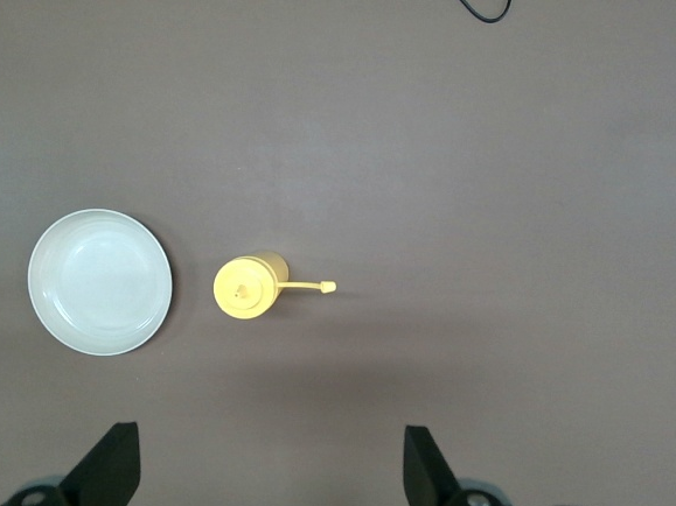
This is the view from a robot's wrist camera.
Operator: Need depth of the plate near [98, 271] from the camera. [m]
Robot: 0.623 m.
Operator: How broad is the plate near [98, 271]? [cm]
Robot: 19.9 cm.
